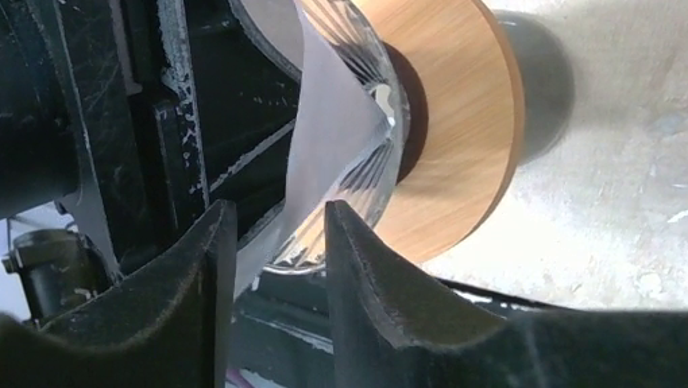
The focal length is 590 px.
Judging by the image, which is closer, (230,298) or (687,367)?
(687,367)

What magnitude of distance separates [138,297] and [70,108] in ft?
0.170

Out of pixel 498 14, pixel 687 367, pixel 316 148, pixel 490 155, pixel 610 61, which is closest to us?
pixel 687 367

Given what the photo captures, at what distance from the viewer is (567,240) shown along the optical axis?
331mm

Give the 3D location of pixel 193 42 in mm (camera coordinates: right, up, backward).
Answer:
(-35, 35, -130)

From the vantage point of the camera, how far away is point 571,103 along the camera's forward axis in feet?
1.039

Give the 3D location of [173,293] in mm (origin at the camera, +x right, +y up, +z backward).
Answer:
(-25, -15, -86)

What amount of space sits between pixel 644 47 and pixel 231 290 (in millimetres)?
254

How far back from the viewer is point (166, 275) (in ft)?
0.305

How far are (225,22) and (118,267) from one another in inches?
2.45

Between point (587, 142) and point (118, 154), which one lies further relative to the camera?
point (587, 142)

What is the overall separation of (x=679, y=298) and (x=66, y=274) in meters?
0.398

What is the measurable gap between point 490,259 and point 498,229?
1.9cm

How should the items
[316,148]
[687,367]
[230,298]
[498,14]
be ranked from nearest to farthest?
1. [687,367]
2. [230,298]
3. [316,148]
4. [498,14]

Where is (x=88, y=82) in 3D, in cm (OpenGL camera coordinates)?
(-5.0, 2.2, -11.0)

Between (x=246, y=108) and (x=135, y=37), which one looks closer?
(x=135, y=37)

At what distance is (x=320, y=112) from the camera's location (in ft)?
0.502

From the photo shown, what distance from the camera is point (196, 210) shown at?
141 millimetres

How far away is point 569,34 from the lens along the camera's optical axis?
0.312 metres

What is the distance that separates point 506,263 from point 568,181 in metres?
0.060

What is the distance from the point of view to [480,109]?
0.197 metres

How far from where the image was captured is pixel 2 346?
3.4cm

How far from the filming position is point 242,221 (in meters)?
0.155
